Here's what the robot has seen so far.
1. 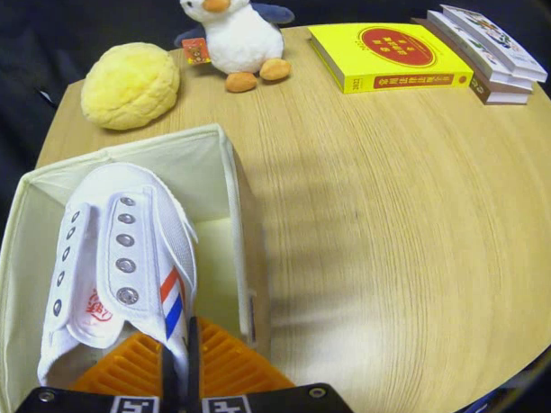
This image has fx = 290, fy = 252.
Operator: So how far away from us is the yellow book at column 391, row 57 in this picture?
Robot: Roughly 0.39m.
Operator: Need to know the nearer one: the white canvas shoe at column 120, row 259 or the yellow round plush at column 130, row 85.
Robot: That's the white canvas shoe.
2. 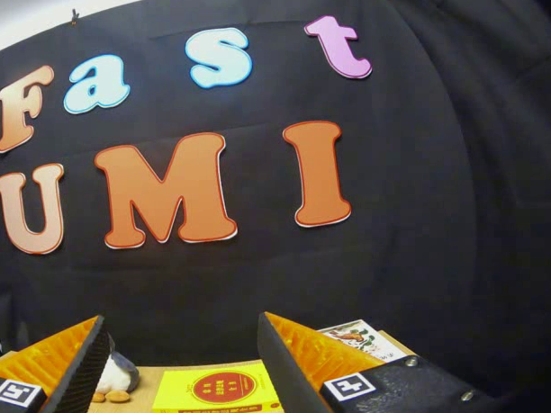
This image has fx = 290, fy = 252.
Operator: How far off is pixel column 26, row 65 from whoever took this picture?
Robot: The camera is 0.69m from pixel column 26, row 65.
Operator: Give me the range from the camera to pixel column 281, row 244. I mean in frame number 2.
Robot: Close to 0.76m.
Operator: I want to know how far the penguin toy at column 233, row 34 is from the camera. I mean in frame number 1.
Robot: That's 0.35m.
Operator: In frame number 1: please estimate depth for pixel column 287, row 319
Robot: Close to 0.29m.
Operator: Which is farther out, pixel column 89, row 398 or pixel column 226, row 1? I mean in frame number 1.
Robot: The farther one is pixel column 226, row 1.
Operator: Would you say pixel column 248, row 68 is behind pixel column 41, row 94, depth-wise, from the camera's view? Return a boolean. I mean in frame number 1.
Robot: False
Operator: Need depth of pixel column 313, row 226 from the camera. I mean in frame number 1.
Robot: 0.33m or so.
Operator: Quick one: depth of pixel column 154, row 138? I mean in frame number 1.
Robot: About 0.19m from the camera.
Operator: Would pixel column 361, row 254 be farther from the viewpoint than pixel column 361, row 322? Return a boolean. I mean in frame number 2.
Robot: True
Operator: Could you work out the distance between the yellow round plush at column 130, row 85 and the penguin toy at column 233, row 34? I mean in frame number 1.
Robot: Just about 0.17m.
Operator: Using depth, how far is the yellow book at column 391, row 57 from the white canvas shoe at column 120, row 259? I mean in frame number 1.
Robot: Just about 0.49m.
